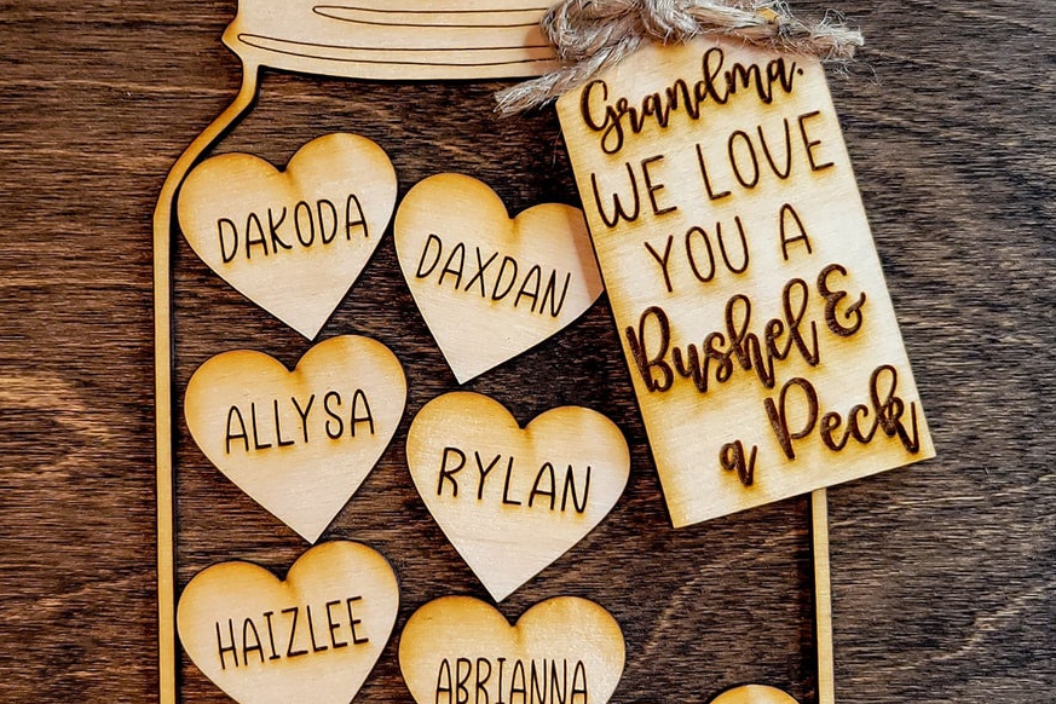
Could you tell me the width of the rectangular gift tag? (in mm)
55 millimeters
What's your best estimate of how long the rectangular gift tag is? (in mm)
95 millimeters
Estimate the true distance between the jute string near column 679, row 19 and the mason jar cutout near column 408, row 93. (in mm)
58 millimeters
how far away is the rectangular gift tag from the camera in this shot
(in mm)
375 millimeters
